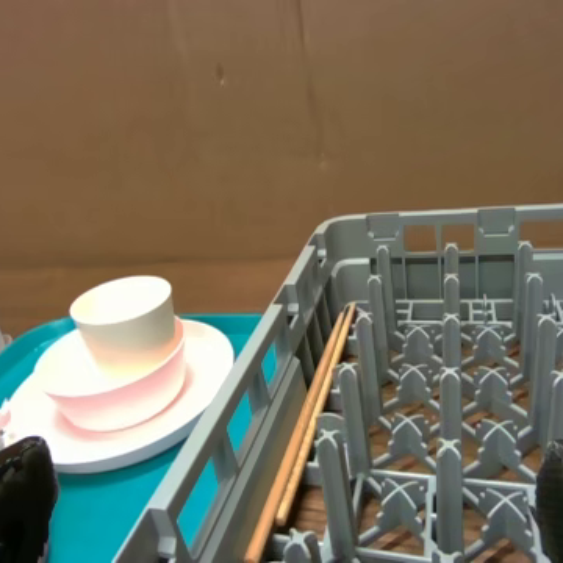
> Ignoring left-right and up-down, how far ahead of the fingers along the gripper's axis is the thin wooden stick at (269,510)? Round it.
5 inches.
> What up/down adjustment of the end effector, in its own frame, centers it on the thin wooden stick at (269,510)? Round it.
Move 6 inches down.
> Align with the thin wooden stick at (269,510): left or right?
I'm going with left.
